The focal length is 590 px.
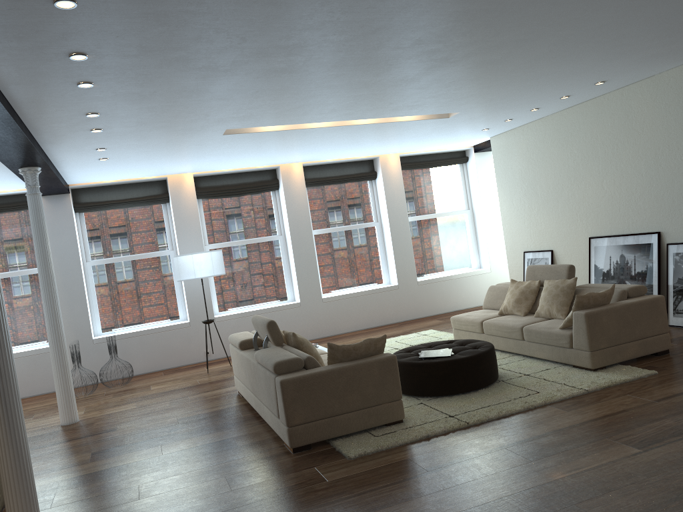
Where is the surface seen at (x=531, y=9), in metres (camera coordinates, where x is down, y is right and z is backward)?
(-1.74, 1.34, -4.16)

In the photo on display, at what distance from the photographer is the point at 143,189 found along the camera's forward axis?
31.1 feet

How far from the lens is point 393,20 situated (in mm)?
3978

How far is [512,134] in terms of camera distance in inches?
379

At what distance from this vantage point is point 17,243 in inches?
352

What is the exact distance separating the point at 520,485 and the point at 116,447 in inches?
146

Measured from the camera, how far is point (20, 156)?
5.94m

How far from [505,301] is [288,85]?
3.91m

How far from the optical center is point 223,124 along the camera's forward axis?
629 cm

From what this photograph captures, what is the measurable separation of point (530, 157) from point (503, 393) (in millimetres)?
5094

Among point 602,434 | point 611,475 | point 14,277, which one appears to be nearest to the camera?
point 611,475

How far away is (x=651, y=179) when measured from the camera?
7260 millimetres

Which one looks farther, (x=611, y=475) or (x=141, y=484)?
(x=141, y=484)

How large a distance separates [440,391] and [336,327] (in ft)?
16.0

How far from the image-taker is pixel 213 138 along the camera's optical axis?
6.92 metres

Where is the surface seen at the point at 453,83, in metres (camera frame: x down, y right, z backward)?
(-1.74, 1.13, -5.99)

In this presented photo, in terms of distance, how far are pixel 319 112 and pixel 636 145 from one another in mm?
4050

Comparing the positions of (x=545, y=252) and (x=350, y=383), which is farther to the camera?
(x=545, y=252)

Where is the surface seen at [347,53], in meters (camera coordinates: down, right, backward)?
(-1.55, 0.04, -4.54)

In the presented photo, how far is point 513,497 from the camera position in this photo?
3.35 meters

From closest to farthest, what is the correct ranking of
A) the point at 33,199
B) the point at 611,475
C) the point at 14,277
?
the point at 611,475 < the point at 33,199 < the point at 14,277

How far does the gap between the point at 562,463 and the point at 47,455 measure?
15.0ft

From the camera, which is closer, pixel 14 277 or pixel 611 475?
pixel 611 475
